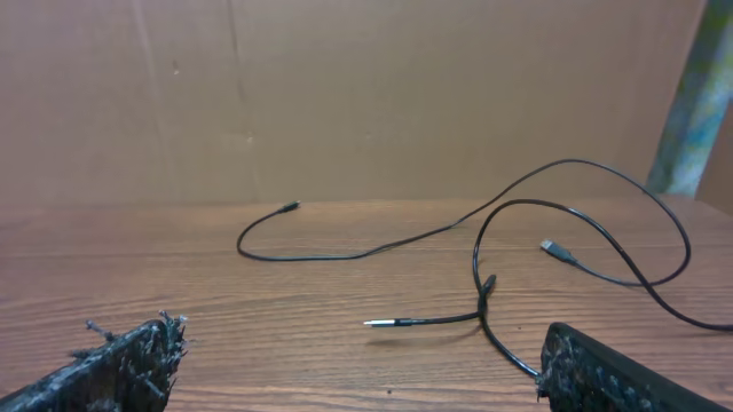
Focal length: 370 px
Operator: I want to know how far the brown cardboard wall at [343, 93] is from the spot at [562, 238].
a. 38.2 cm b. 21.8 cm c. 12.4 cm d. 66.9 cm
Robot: a.
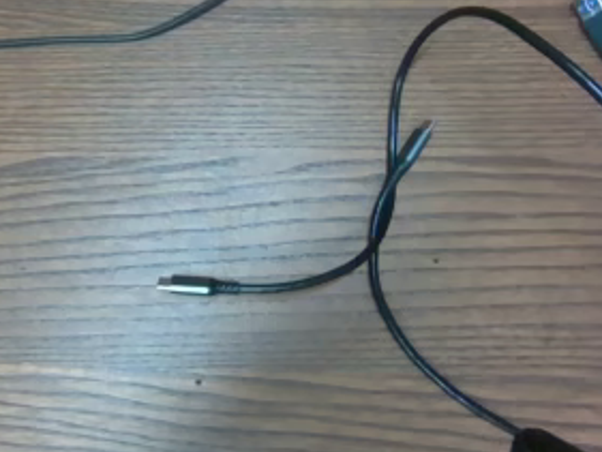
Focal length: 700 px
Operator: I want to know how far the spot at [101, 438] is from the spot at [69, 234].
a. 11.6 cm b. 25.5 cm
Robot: a.
